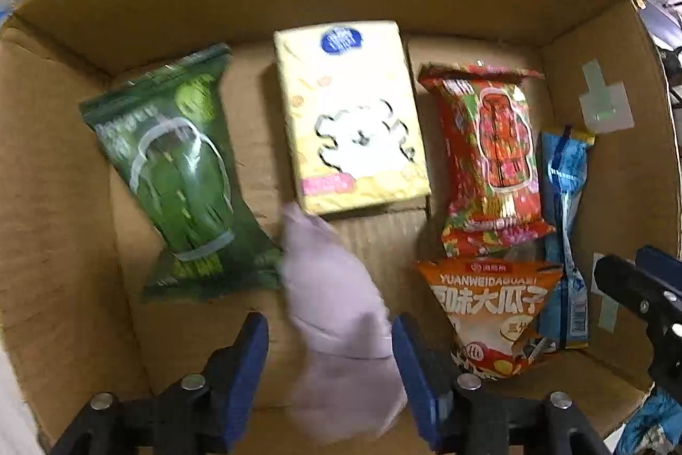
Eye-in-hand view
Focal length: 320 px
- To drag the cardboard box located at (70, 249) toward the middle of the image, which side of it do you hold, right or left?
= right
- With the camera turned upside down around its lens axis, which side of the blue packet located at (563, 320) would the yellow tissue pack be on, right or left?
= right
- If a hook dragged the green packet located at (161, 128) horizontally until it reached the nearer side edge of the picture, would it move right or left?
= left
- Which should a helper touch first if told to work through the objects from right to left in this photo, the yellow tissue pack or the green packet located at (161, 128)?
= the yellow tissue pack
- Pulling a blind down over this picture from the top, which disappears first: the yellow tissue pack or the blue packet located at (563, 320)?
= the yellow tissue pack
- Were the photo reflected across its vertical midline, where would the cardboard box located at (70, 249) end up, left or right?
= right
